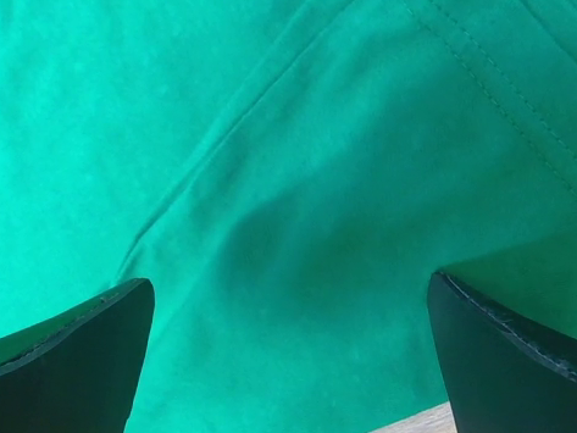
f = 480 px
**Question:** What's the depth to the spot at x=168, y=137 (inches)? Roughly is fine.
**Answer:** ~7 in

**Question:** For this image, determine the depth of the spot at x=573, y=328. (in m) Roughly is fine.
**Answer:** ~0.13 m

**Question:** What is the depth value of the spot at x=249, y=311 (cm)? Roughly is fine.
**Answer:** ~18 cm

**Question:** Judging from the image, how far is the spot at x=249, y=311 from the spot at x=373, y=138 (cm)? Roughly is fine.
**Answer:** ~8 cm

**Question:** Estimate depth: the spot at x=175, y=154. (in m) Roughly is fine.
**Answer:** ~0.18 m

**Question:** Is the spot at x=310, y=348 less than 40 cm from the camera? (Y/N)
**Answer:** Y

